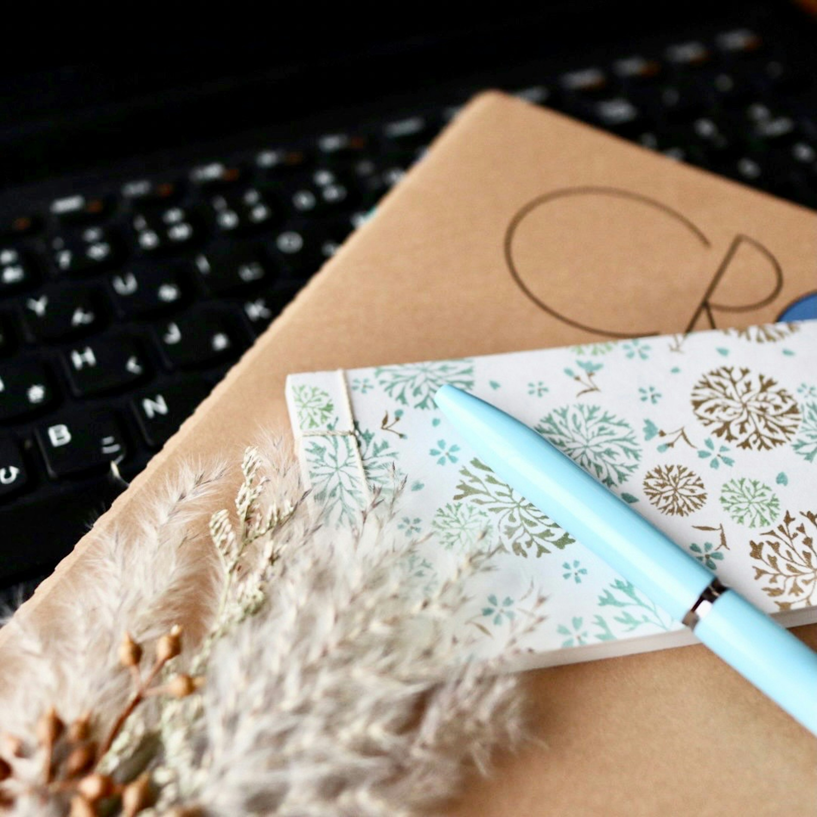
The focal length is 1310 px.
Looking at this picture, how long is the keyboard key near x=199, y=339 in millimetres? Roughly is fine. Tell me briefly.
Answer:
17 mm.
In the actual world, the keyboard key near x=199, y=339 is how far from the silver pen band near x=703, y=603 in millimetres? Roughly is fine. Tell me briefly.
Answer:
113 mm
